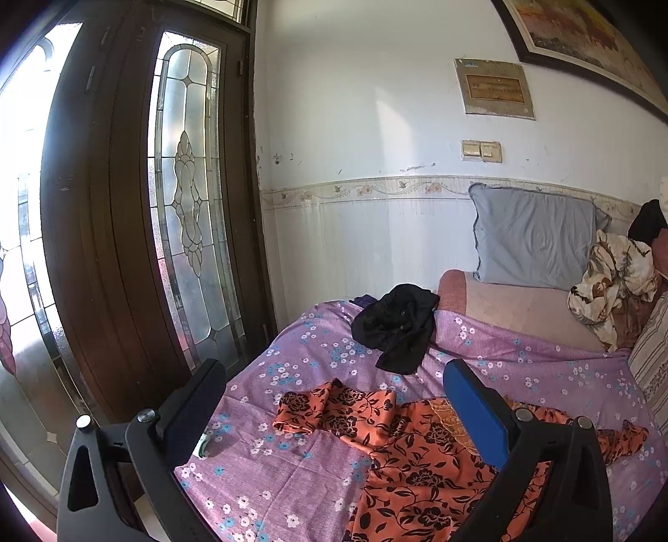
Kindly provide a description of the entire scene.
A bed covered with a purple floral sheet stands against a white wall with a decorative border, and an orange and black patterned garment and a black garment lie on it. Pillows and bundled fabrics are gathered toward the right, while dark-framed doors with decorative glass panels are on the left. A framed picture, a small plaque and a switch plate are on the wall.
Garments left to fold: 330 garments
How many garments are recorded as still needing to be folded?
There are 330 garments left to fold.
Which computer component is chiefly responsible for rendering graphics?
The graphics processing unit
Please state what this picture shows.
The picture shows a bed with a purple flowered cover and scattered clothing, with two dark gripper jaws in the foreground.
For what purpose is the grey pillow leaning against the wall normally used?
Supporting the head during rest
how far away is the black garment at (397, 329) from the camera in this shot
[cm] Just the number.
79.1
